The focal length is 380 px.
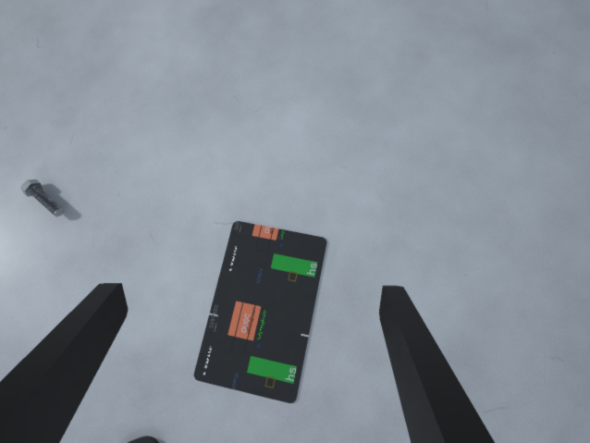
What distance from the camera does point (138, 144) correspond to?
0.233m

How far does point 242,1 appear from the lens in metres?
0.255

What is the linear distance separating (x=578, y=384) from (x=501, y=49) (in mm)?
190

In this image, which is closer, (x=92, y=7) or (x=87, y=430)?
(x=87, y=430)

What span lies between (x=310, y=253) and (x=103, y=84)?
17.4 centimetres

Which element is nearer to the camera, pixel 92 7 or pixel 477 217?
pixel 477 217

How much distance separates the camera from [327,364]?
19.3cm

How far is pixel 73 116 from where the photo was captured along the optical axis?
0.241 meters

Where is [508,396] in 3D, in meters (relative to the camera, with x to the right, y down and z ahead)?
(0.103, 0.084, 0.183)

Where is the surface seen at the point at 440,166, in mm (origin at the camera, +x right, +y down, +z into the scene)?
(83, -31, 215)

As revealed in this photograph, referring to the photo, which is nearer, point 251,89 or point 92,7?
point 251,89

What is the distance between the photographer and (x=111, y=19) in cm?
25.9

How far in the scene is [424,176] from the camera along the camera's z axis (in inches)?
8.45

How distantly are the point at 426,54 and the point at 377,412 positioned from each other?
206 millimetres

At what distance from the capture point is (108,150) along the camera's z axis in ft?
0.765

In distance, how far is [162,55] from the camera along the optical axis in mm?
248

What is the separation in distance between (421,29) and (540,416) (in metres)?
0.225
